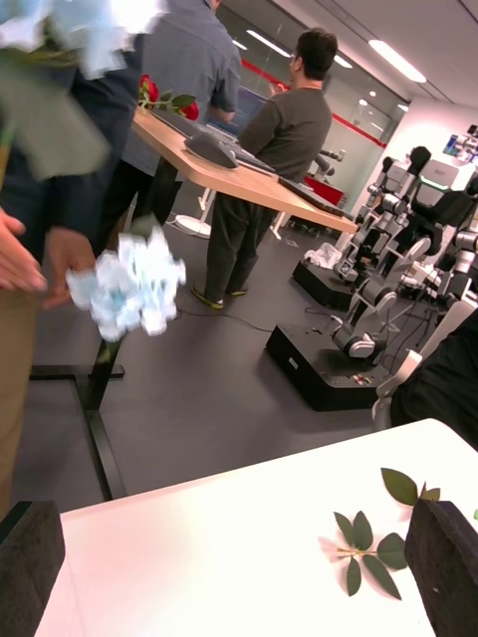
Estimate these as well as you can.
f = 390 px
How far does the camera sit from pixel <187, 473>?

Roughly 4.8ft.

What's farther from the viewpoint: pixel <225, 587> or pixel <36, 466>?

Pixel <36, 466> is more distant.

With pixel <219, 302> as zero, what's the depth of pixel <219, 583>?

Roughly -7.8ft.

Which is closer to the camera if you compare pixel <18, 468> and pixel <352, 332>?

Pixel <18, 468> is nearer.

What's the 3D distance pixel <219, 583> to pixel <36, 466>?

Best guess: 3.5ft.

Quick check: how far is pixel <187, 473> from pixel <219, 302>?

My estimate is 4.9ft.

